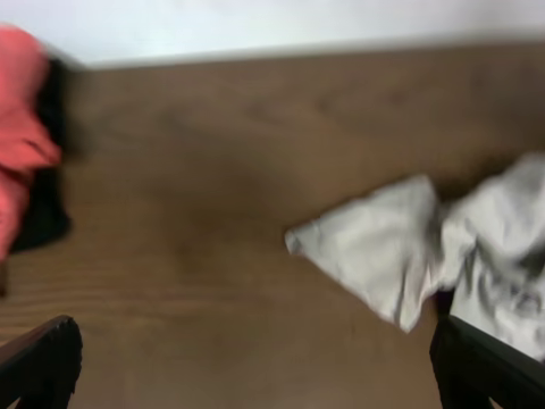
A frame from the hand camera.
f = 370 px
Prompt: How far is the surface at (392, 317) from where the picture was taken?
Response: 384 mm.

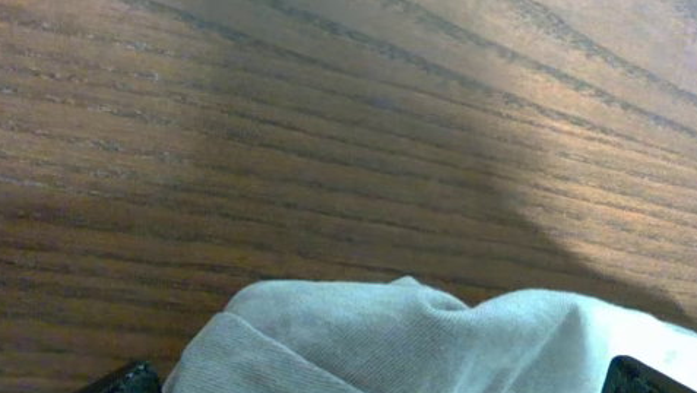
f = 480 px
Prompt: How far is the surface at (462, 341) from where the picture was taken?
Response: 108 mm.

